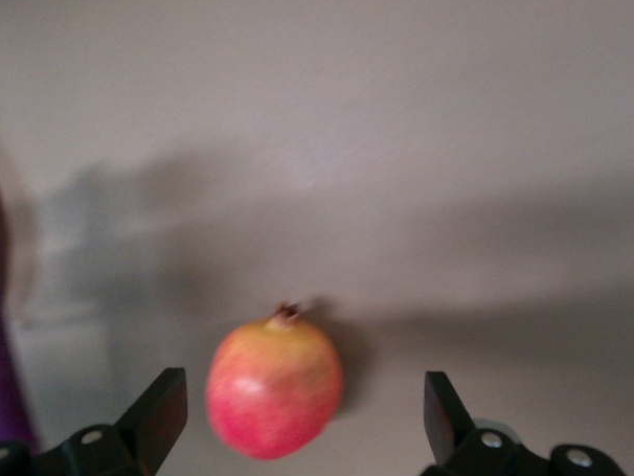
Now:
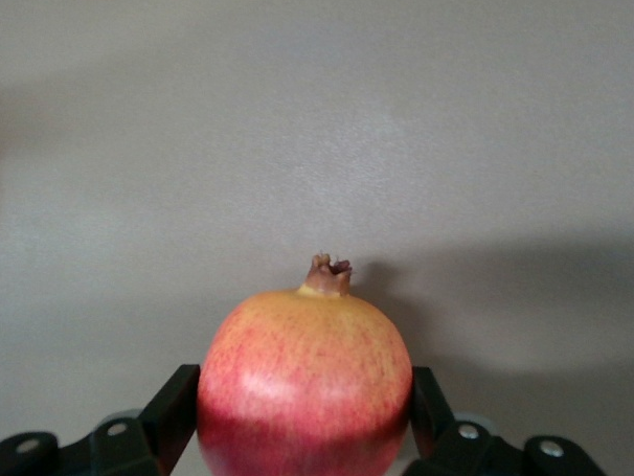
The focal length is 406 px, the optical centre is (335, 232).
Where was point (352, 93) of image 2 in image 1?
[295, 183]
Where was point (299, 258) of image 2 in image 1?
[269, 294]
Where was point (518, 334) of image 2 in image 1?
[411, 341]
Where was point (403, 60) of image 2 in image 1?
[327, 161]
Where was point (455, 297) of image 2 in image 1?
[371, 318]
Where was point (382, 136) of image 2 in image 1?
[317, 212]
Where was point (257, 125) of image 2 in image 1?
[233, 203]
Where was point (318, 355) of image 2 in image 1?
[274, 368]
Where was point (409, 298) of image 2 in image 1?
[342, 319]
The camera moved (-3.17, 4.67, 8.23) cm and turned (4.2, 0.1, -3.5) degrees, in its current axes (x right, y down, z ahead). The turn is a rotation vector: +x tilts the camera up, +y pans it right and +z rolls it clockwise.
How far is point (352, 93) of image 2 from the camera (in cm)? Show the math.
Match in image 1: (295, 183)
Lens distortion: small
With the camera's turn undone = (295, 183) rotated by (-4.2, -0.1, 3.5) degrees = (297, 211)
Disparity in y = 211 - 93 = 118 px
Pixels from centre = 211 - 232 = -21 px
Depth = (focal length * move down - pixels from centre * move ahead) / disparity = (406 * 4.67 - (-21) * 8.23) / 118 = (1896.02 - (-172.83)) / 118 = 2068.85 / 118 = 17.5 cm
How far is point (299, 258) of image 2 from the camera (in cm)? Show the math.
Match in image 1: (269, 294)
Lens distortion: small
With the camera's turn undone = (269, 294) rotated by (-4.2, -0.1, 3.5) degrees = (263, 321)
Disparity in y = 321 - 258 = 63 px
Pixels from centre = 321 - 232 = 89 px
Depth = (focal length * move down - pixels from centre * move ahead) / disparity = (406 * 4.67 - 89 * 8.23) / 63 = (1896.02 - 732.47) / 63 = 1163.55 / 63 = 18.5 cm
